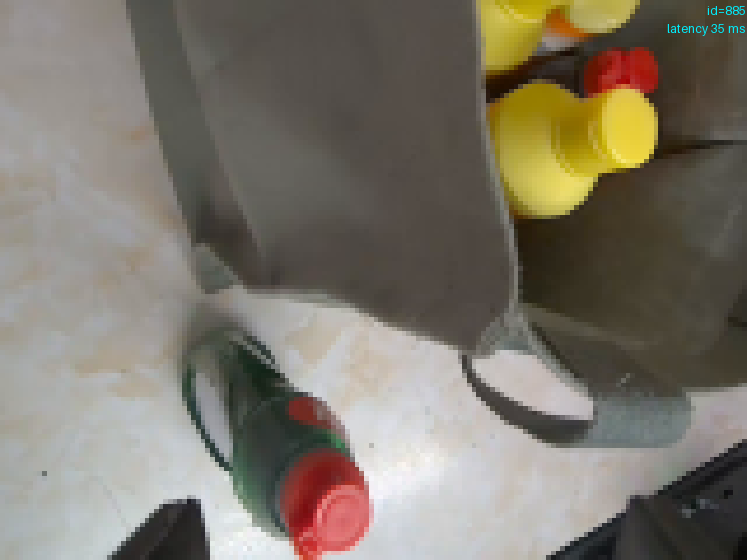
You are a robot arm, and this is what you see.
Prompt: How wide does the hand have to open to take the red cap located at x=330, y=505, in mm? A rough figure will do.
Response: 31

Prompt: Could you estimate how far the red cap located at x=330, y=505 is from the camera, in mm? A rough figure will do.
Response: 193

